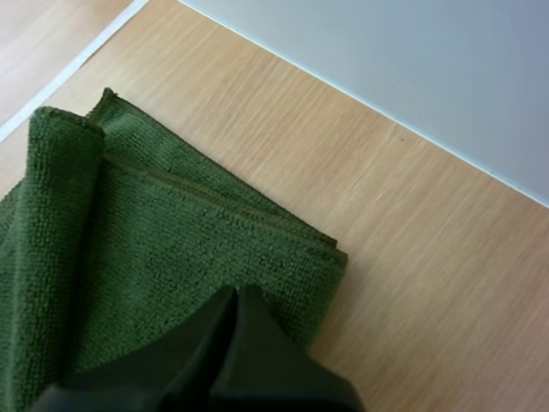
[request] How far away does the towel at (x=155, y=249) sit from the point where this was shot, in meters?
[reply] Roughly 0.146 meters from the viewpoint.
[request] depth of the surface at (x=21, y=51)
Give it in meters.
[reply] It's roughly 0.252 meters from the lens.
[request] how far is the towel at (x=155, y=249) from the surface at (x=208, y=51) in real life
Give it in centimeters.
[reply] The distance is about 13.1 centimeters.
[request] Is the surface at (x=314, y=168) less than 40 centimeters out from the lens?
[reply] yes
